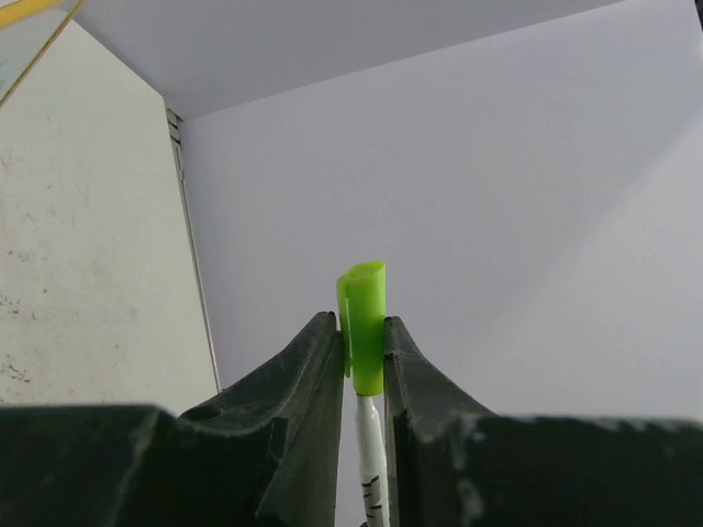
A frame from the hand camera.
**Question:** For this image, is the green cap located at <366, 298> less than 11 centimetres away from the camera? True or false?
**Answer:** false

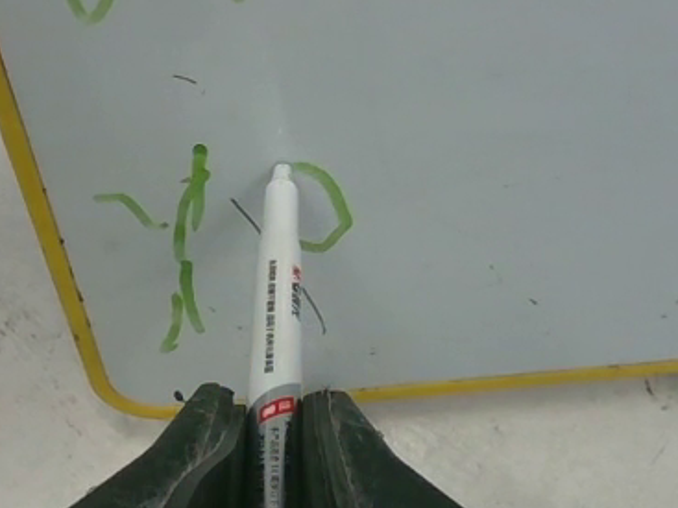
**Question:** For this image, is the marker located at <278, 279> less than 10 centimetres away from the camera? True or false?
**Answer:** false

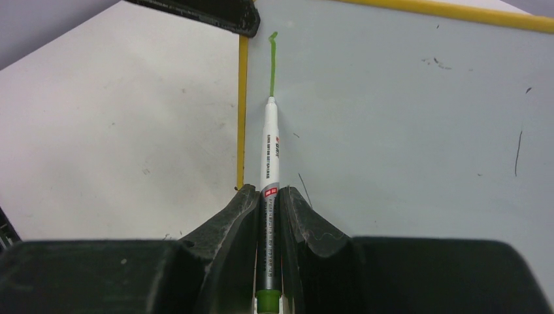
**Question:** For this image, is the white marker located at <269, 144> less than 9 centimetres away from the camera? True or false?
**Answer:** false

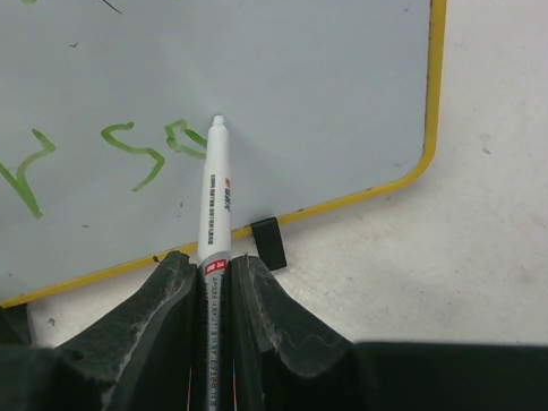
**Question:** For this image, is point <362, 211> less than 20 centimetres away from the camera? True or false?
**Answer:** false

